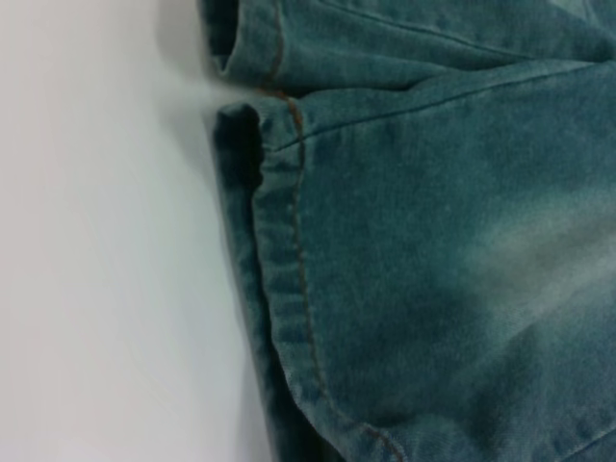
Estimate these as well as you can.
Compute the depth of the stitched leg hem seen at (284,289) in camera coordinates. Measure in centimetres. Number only.
21.8

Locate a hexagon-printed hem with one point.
Not in view.

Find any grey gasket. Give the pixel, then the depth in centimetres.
Not in the image.

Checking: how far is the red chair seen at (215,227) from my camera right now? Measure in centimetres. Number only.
No red chair in this image.

Give me the direct distance from the spot at (33,444) to the spot at (273,438). Measure in centimetres. Number only.
7.8

